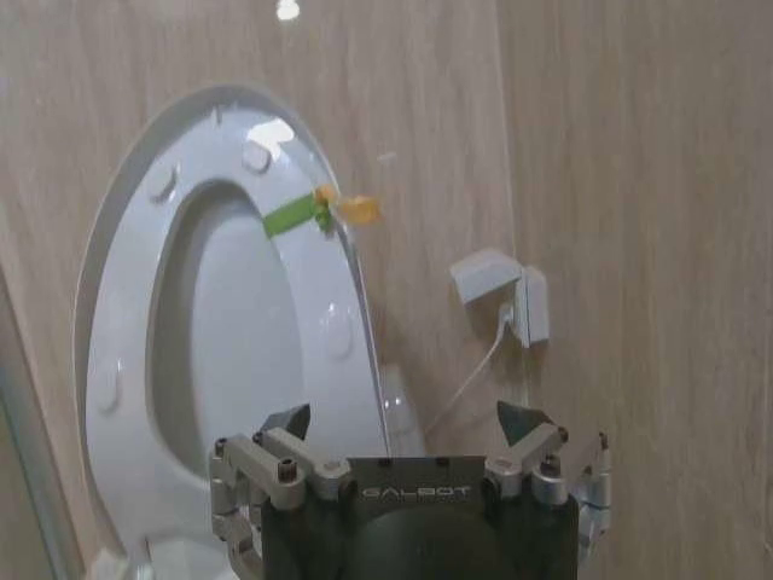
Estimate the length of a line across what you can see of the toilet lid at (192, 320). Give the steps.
Physical span ≈ 36.3 cm
Opposite edges: (75, 339), (363, 294)
Span in the image = sqrt((363 - 75)^2 + (339 - 294)^2) = 291 px
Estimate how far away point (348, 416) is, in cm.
47.7
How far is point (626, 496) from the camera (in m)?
0.538
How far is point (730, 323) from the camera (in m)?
0.343
